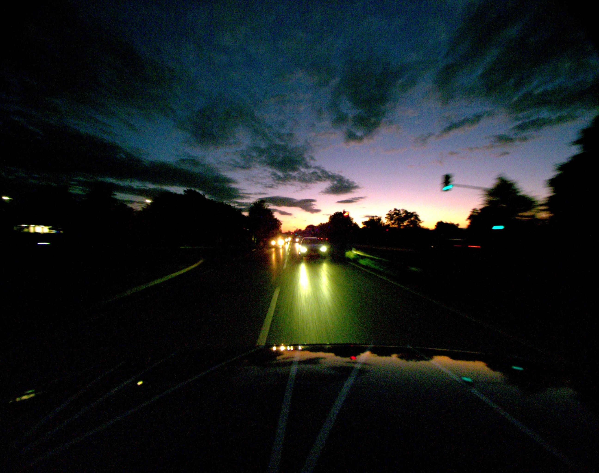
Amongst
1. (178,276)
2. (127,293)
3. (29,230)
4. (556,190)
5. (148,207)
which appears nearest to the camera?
(127,293)

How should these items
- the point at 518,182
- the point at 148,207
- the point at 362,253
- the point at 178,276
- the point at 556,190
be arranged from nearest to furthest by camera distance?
the point at 178,276 → the point at 362,253 → the point at 556,190 → the point at 518,182 → the point at 148,207

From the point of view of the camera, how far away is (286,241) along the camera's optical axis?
47.0 meters

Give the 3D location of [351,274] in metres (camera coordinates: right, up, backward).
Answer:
(2.10, -1.46, -8.63)

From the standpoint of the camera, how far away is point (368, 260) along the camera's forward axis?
11.0 meters

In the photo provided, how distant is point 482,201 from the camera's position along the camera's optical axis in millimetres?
21694

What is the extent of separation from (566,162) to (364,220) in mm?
37042

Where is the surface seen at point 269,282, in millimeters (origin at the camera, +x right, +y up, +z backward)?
(-1160, -1614, -7812)

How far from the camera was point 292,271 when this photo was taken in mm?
9974

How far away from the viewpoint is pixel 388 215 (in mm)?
72631

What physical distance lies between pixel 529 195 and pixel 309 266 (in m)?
24.6

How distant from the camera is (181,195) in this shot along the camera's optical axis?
160ft

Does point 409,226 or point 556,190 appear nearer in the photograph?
point 556,190

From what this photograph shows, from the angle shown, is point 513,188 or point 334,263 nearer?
point 334,263

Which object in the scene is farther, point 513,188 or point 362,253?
point 513,188

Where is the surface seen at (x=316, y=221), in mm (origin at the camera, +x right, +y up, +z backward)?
(3196, 3421, -41497)

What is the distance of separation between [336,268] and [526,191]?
22.8 metres

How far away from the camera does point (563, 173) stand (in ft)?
62.1

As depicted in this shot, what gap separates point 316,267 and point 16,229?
95.9 feet

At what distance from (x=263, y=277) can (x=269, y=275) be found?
1.71 ft

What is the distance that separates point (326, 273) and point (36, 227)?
9620 centimetres

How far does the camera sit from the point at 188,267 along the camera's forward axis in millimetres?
11124

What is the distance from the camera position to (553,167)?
727 inches
